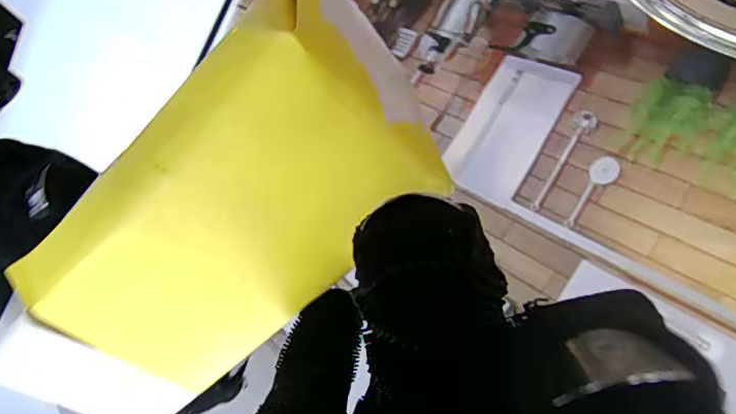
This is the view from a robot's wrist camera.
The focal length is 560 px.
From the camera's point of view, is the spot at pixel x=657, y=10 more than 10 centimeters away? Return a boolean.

true

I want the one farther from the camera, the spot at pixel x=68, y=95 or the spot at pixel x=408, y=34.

the spot at pixel x=68, y=95

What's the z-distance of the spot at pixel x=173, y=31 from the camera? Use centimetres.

123 centimeters

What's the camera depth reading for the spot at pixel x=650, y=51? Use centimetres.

61 centimeters

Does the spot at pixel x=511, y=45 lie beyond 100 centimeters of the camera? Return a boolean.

false

